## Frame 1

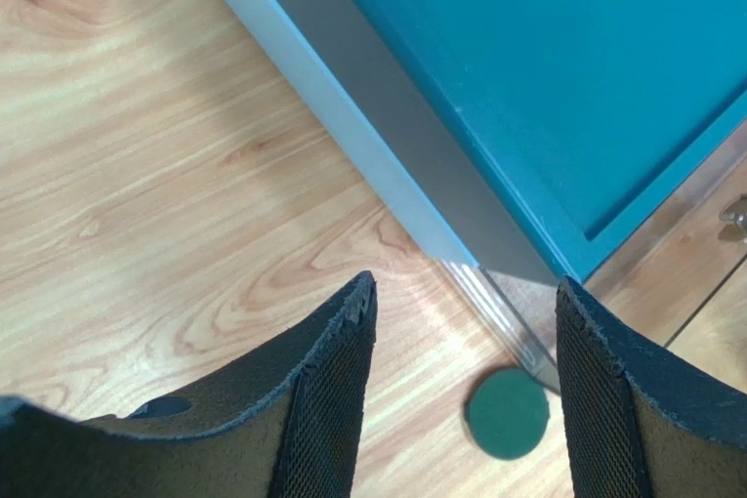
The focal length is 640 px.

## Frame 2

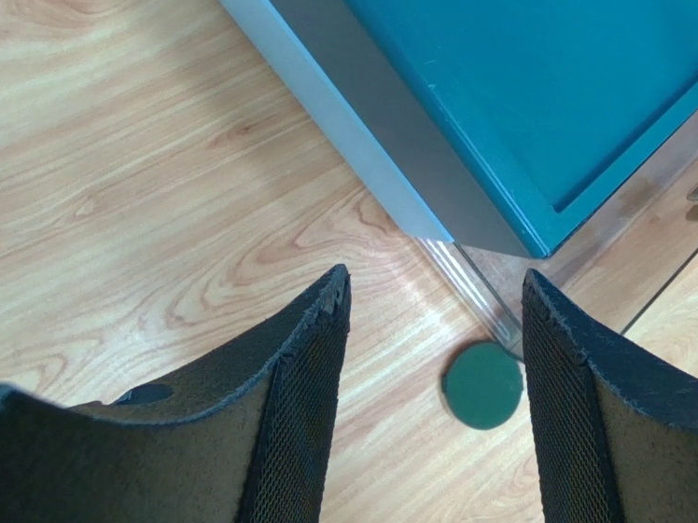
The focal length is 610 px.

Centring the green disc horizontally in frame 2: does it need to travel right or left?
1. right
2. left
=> 2
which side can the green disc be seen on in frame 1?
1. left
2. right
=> 2
